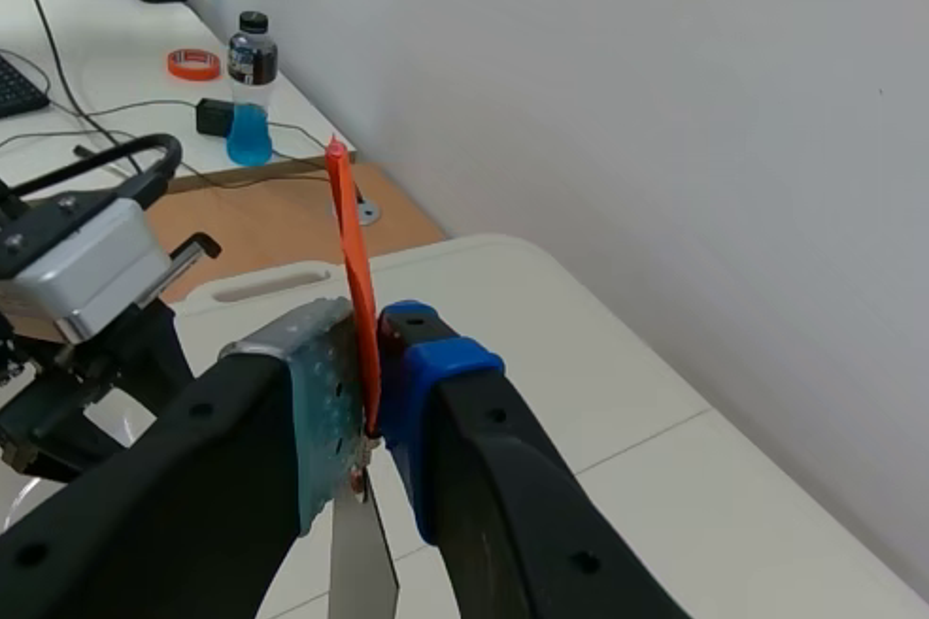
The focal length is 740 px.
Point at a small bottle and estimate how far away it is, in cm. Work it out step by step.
Position in the image: (252, 48)
Opposite edges: (250, 165), (253, 12)
Size in the image = √((253 - 250)² + (165 - 12)²) = 153 px
Physical size ≈ 22.6 cm
Depth = focal length × physical size / size in the image = 740 × 22.6 / 153 = 109.3 cm
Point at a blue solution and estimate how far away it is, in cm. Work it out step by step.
Position in the image: (248, 146)
Opposite edges: (250, 104), (250, 165)
Size in the image = 165 - 104 = 61 px
Physical size ≈ 9.0 cm
Depth = focal length × physical size / size in the image = 740 × 9.0 / 61 = 109.2 cm
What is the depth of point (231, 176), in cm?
110.4
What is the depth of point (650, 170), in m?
0.760
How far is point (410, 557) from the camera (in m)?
0.458
